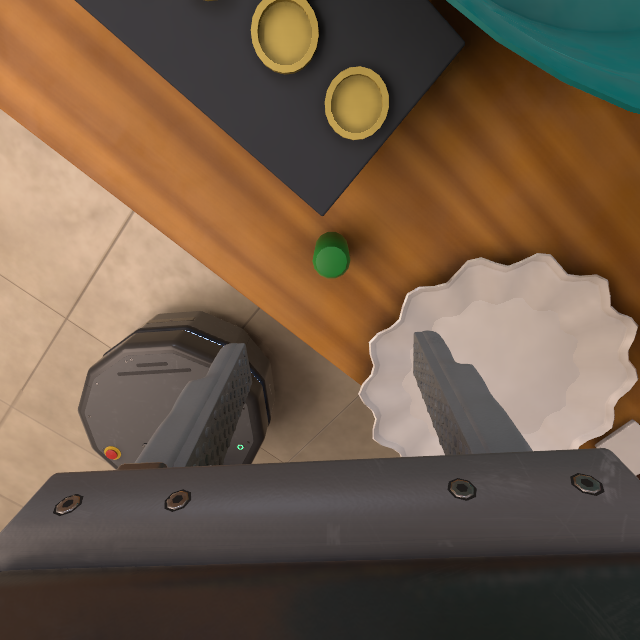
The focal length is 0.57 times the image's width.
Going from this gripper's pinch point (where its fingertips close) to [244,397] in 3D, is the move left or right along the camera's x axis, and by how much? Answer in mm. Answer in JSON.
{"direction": "left", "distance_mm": 35}

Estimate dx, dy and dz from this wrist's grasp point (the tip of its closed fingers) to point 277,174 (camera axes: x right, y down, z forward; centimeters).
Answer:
(-3.5, -12.0, 10.7)

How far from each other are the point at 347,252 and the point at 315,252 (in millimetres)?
26

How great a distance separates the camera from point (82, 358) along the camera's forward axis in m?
1.275

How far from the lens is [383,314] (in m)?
0.388

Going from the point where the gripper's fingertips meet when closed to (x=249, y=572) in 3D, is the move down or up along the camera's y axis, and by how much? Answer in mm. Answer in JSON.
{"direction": "down", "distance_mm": 20}

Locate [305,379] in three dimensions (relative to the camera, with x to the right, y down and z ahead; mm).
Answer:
(-49, 201, 1279)

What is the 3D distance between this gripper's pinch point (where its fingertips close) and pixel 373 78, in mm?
190

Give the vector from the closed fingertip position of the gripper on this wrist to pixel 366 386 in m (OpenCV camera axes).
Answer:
(0.045, 0.054, 0.237)

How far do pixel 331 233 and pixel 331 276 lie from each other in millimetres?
53

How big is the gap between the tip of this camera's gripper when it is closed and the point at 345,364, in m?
0.252

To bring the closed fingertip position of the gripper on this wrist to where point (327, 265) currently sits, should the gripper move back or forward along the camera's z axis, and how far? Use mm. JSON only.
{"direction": "forward", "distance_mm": 150}

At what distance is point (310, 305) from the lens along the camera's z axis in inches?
15.24

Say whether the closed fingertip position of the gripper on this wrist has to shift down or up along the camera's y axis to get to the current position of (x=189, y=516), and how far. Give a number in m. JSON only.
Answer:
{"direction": "down", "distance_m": 0.018}

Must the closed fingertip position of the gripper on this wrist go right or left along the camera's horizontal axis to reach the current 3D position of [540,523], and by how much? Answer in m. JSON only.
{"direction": "right", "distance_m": 0.030}

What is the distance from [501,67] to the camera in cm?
30.4

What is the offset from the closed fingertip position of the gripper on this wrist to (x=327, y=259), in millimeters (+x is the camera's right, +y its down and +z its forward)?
(2, -66, 149)

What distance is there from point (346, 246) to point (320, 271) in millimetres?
34

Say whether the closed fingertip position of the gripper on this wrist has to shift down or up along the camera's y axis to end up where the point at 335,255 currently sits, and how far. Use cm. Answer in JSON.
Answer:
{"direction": "up", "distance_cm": 6.9}

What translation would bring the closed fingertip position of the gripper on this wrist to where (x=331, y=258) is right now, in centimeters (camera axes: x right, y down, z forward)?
(0.5, -6.7, 14.8)
